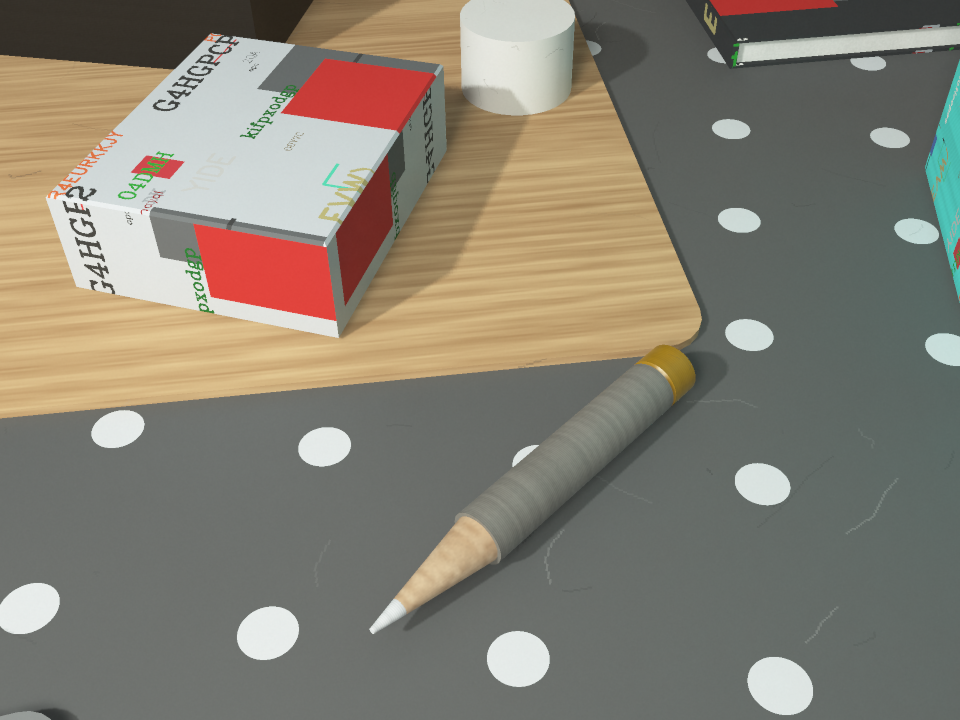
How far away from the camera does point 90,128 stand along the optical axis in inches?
12.88

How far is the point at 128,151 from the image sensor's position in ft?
0.87

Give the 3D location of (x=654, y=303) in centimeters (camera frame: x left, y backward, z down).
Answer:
(-4.3, -26.5, -1.4)

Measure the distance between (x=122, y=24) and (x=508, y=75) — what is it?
0.13 m

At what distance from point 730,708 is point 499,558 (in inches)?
1.95

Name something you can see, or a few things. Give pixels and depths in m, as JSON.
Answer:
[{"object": "box", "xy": [257, 182], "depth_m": 0.254}]

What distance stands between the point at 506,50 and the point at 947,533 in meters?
0.18

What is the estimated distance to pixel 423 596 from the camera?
198 mm

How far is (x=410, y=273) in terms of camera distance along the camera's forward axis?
275 mm

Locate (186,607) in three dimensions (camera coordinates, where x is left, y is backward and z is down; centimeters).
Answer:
(5.6, -20.5, 4.7)

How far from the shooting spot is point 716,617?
203mm

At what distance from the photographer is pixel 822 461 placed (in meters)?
0.23

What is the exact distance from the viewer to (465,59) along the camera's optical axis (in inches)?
12.93

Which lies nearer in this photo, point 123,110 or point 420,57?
point 123,110

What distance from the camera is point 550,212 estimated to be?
293 mm

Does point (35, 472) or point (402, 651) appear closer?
point (402, 651)

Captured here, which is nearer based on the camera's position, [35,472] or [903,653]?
[903,653]

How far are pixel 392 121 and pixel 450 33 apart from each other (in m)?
0.11
